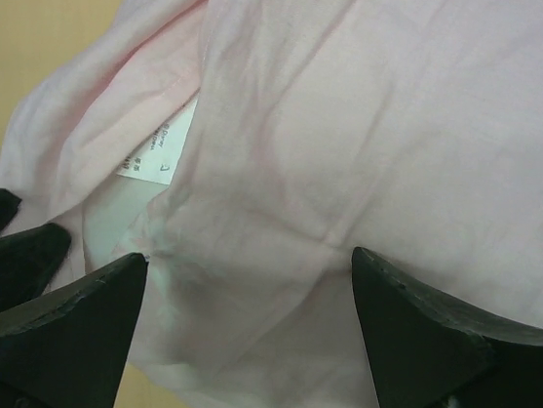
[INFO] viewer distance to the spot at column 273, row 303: 0.133 m
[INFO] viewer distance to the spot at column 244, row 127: 0.130 m
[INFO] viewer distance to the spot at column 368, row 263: 0.122 m
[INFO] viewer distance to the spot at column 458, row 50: 0.121 m
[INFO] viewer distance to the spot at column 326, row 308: 0.132 m
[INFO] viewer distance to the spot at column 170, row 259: 0.144 m
